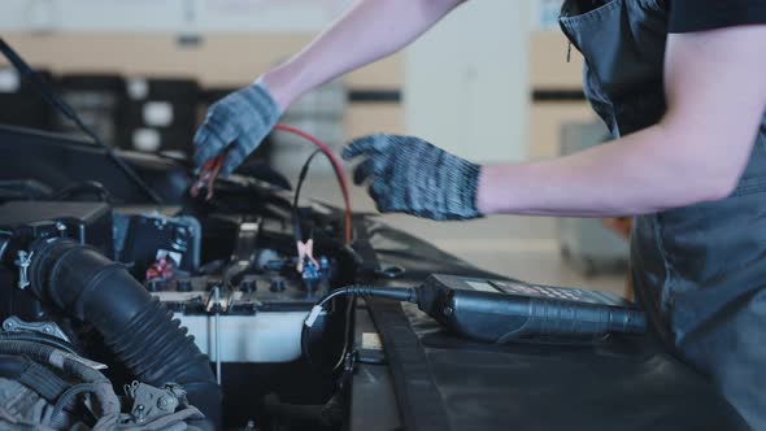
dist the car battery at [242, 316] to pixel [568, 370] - 35.8 cm
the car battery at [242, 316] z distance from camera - 126.4 cm
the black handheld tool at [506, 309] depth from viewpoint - 119.1 cm
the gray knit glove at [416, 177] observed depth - 116.8 cm
